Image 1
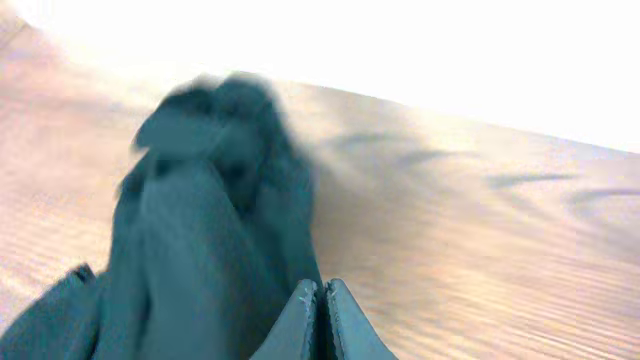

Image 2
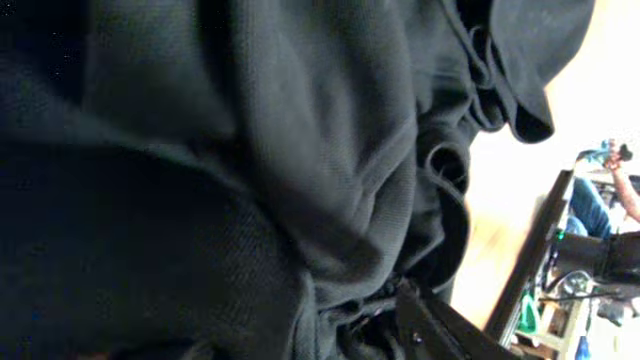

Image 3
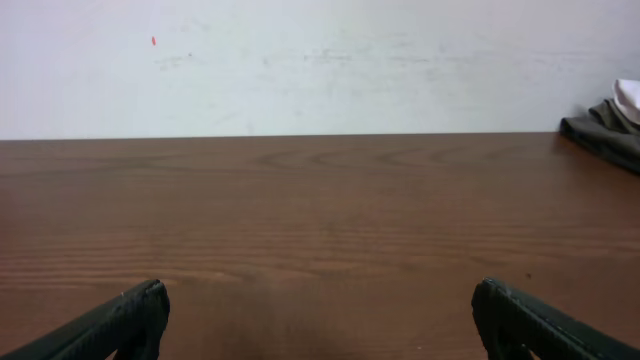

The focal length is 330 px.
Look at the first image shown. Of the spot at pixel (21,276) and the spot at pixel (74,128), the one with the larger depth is the spot at pixel (74,128).
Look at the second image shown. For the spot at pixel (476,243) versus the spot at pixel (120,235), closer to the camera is the spot at pixel (120,235).
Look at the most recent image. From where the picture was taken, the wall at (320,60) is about fifty-six centimetres away.
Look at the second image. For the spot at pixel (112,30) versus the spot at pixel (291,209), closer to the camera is the spot at pixel (112,30).
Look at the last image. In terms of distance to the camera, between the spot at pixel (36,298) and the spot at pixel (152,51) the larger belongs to the spot at pixel (152,51).
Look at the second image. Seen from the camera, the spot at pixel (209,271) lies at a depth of eight centimetres.
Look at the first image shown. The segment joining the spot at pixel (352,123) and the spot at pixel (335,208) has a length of twelve centimetres.
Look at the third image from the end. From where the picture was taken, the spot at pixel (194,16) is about forty-two centimetres away.
